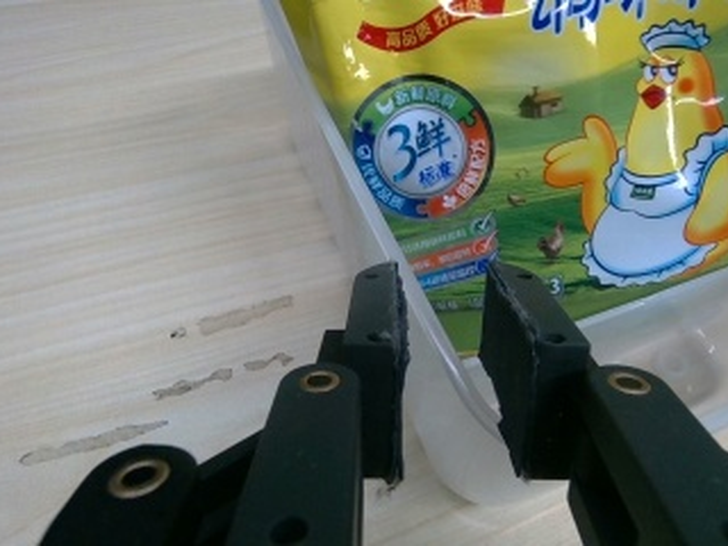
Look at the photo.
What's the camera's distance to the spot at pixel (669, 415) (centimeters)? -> I'd estimate 6.0 centimeters.
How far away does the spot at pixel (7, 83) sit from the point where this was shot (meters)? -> 0.304 meters or so.
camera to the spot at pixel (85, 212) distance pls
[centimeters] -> The depth is 24.5 centimeters.
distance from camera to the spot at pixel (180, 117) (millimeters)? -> About 287 millimeters.
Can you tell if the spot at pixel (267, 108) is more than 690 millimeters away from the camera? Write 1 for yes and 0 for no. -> 0
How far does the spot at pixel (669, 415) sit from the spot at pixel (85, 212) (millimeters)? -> Just about 257 millimeters.
